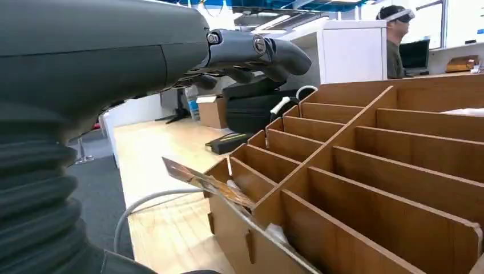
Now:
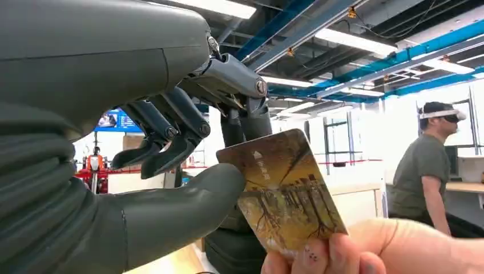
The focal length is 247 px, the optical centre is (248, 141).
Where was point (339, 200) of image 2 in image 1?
[356, 33]
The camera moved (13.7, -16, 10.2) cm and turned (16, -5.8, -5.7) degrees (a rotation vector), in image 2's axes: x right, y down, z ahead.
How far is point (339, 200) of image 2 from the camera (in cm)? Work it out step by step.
In image 1: (356, 33)
Lens distortion: small
Without the rotation = (356, 33) rotated by (-16, 5.8, 5.7) degrees = (385, 116)
Parallax in y = 116 - 200 = -84 px
Pixels from centre = 116 - 141 = -25 px
Depth = (focal length * move down - pixels from centre * move ahead) / parallax = (247 * (-16) - (-25) * 10.2) / (-84) = (-3952 - (-255)) / (-84) = -3697 / (-84) = 44.0 cm
